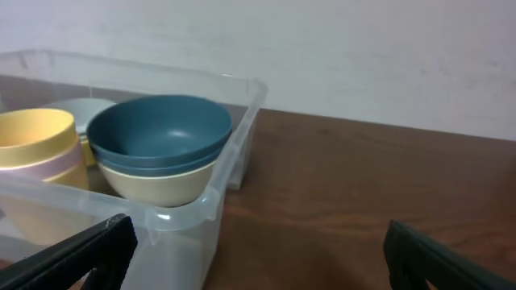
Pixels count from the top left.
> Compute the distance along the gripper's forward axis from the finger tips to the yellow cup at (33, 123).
about 15.5 centimetres
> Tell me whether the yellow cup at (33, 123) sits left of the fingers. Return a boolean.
true
